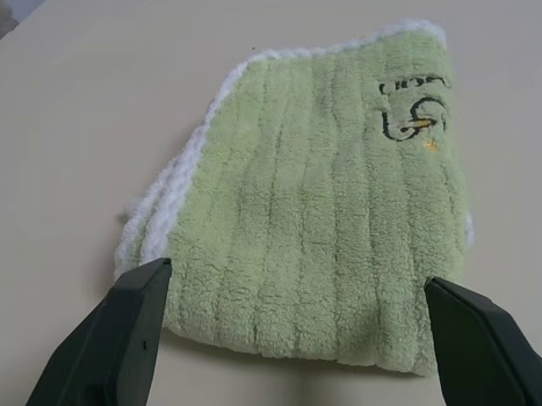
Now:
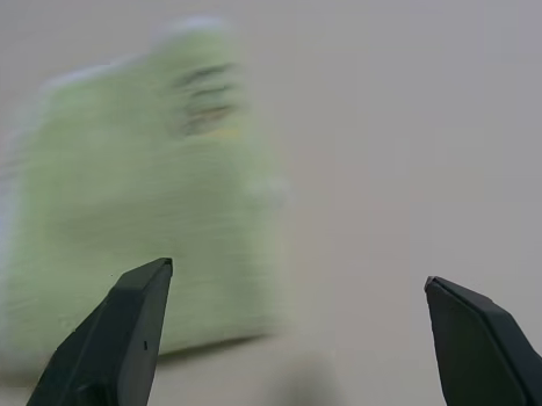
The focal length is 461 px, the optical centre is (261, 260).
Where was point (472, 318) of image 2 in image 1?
on the gripper
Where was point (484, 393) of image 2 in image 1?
on the gripper
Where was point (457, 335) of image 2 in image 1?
on the gripper
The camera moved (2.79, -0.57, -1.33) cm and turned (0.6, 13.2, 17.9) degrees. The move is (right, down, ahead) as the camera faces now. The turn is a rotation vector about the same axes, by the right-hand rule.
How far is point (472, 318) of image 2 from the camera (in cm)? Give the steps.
Same point in image 1: it moves with the camera, so can't triangulate
Depth by eye: about 10.0 cm
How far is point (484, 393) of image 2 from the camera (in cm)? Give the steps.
Same point in image 1: it moves with the camera, so can't triangulate
Depth by eye: about 9.3 cm
